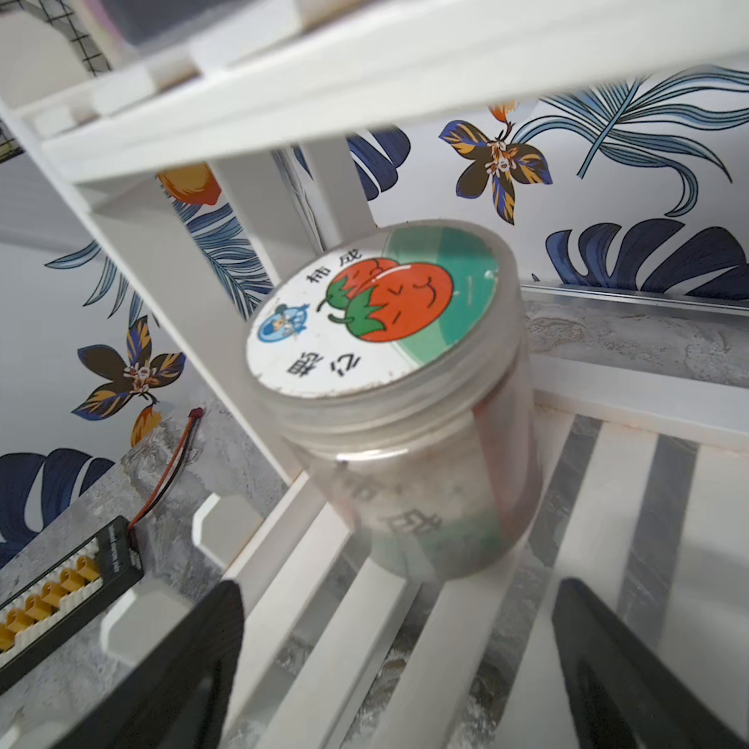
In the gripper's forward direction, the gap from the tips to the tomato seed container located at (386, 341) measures 34 millimeters.
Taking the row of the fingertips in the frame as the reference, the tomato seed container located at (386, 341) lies above it.
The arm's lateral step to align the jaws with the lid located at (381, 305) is 7 millimeters to the left.
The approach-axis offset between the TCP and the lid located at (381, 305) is 48 millimeters.
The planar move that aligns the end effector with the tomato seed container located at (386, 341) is 5 millimeters to the left and 46 millimeters up.
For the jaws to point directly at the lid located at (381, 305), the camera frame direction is up.
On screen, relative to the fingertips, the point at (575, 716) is lower.
